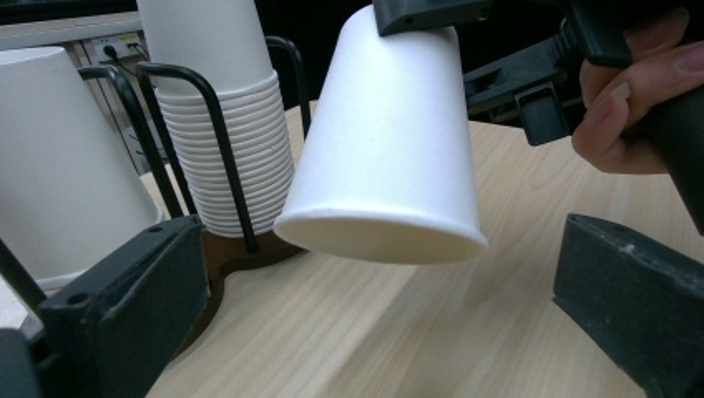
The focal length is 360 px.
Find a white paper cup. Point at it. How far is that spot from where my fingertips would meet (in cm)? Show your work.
Where the fingertips would meet: pixel (383, 223), depth ≈ 11.4 cm
White paper cup: pixel (379, 208), depth ≈ 10.5 cm
Ahead = object depth − fingertip depth = 10.5 − 11.4 = -0.9 cm
Right of the fingertips ≈ -0.2 cm
Down from the fingertips ≈ -0.5 cm
Total distance = √(ahead² + right² + down²) = √((-0.9)² + (-0.2)² + (-0.5)²) = 1.0 cm
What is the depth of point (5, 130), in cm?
13.2
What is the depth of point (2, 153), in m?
0.13
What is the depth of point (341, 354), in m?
0.18
